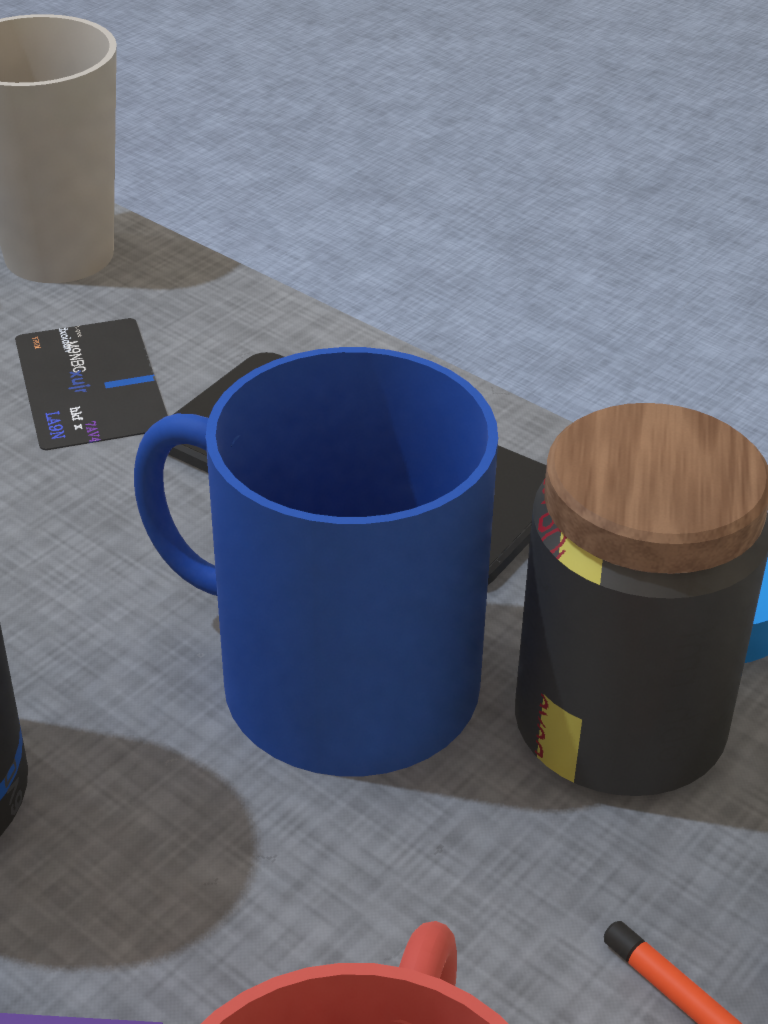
Q1. Camera distance of the mug at (332, 594) in inches?
A1. The depth is 18.8 inches.

Q2. What distance separates the point at (462, 351) from the camera in inches?
A2. Close to 76.2 inches.

Q3. Quick one: depth of the jar at (640, 596) in inches?
A3. The camera is 18.2 inches from the jar at (640, 596).

Q4. What's the depth of the cup at (56, 146) in this frame in inches?
A4. Looks like 27.7 inches.

Q5. What distance separates the point at (636, 578) from the camera in inches?
A5. It's roughly 18.2 inches from the lens.

Q6. What depth would a depth sensor at the camera report for the point at (543, 577) in inches?
A6. Approximately 19.1 inches.

Q7. From the camera's point of view, which is nearer: the point at (766, 441) or the card at (89, 383)?
A7. The card at (89, 383) sits closer.

